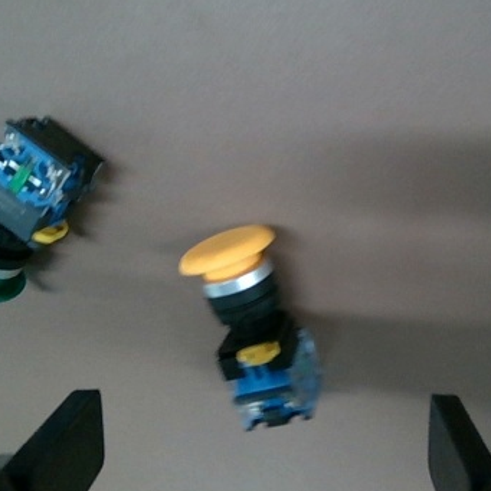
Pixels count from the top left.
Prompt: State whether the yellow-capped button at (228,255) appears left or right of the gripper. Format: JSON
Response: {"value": "left"}

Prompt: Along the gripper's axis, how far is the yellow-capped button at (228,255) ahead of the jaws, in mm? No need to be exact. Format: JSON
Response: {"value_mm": 49}

